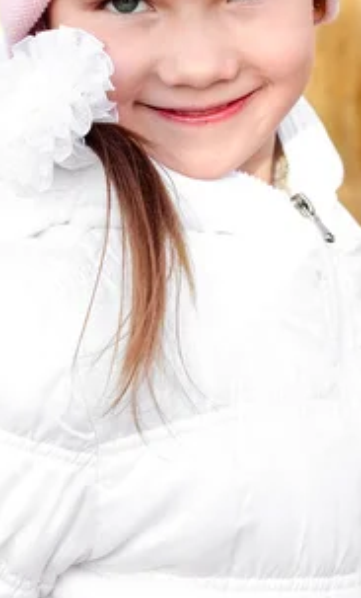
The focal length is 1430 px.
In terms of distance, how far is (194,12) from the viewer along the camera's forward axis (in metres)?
1.43

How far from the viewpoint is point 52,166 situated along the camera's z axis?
4.34ft

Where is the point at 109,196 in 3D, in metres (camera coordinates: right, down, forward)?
(-0.07, -0.10, 1.34)

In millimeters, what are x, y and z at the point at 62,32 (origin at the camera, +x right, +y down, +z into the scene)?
(-112, -252, 1341)

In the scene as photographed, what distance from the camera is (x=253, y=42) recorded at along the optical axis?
147cm

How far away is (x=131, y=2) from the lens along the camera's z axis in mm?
1442

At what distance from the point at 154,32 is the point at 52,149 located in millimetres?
206

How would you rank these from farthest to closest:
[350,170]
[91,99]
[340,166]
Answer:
[350,170], [340,166], [91,99]

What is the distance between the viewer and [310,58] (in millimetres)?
1546

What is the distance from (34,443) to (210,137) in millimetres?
387

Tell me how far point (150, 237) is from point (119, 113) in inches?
7.3

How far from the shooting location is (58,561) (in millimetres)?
1384

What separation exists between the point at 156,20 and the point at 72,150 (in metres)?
0.19

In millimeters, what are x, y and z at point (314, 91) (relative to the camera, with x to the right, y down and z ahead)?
(412, -634, 4351)

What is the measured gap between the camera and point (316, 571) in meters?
1.49

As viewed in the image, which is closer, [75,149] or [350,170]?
[75,149]

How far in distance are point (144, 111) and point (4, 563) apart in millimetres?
478

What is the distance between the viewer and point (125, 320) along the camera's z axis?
1.35 meters

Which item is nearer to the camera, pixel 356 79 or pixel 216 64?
pixel 216 64

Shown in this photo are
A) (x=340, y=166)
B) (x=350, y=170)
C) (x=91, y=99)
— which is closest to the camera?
(x=91, y=99)

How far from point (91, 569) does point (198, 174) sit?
0.42 m

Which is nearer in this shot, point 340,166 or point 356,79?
point 340,166

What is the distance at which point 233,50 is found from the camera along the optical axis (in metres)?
1.46
